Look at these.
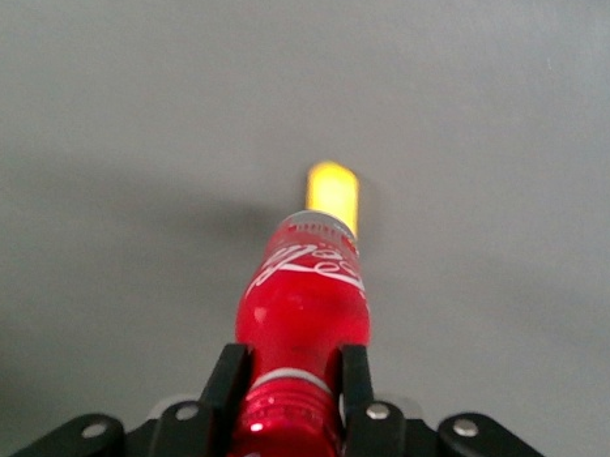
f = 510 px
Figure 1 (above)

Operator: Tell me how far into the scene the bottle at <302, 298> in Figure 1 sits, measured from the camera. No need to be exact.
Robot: About 16 cm.
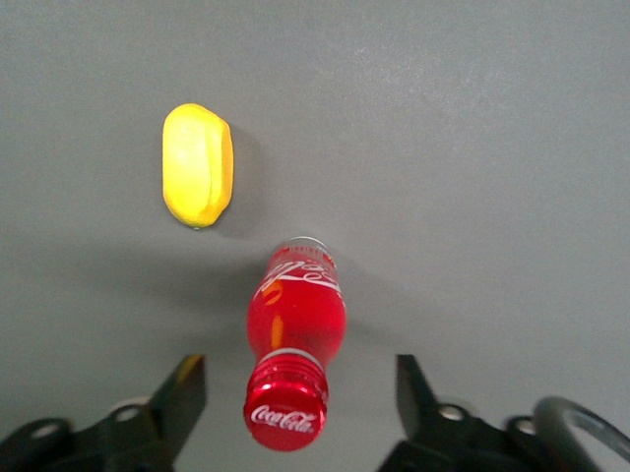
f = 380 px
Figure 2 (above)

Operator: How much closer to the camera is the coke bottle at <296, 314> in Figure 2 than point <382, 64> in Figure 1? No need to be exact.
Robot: 27 cm.
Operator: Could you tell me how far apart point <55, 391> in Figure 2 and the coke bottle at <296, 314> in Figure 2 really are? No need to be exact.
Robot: About 28 cm.
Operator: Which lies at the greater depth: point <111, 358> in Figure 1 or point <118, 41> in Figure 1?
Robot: Point <111, 358> in Figure 1.
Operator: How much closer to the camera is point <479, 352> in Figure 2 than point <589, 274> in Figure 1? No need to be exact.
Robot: 14 cm.
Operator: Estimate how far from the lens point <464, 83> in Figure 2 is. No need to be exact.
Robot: About 27 cm.
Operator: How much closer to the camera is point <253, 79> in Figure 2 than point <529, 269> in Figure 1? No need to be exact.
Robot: 19 cm.
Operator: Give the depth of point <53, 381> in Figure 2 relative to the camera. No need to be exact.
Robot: About 31 cm.
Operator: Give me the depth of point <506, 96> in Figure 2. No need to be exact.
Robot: About 28 cm.
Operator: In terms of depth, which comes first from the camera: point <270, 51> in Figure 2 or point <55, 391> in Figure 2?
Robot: Point <270, 51> in Figure 2.
